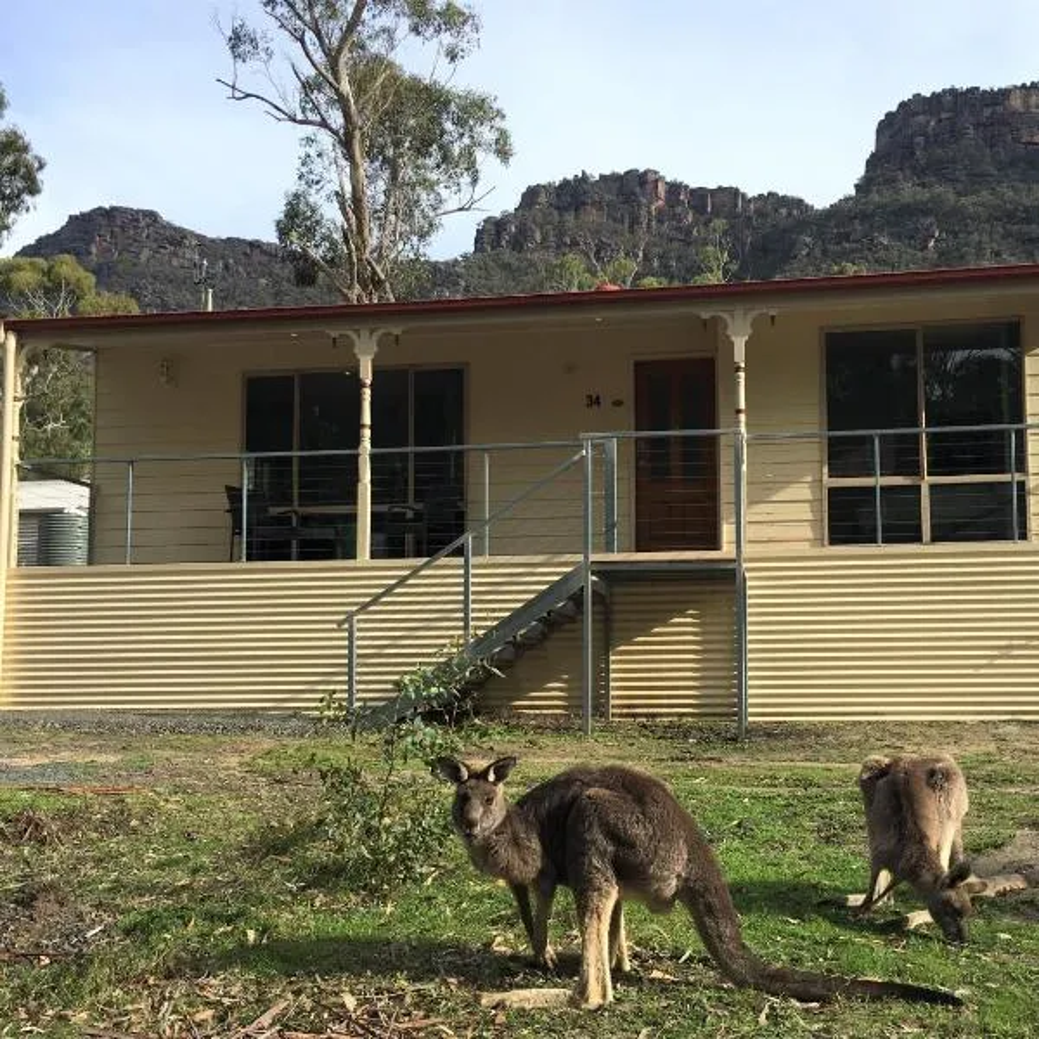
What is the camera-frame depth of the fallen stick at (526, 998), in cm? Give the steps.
Edge pixels: (478, 1001), (574, 997)
Actual size parallel to the image plane ≈ 31.1 cm
Size in pixels = √((574 − 478)² + (1001 − 997)²) = 96 px
Focal length ≈ 1390 px
Distance from the camera = focal length × actual size / size in pixels = 1390 × 31.1 / 96 = 450.3 cm
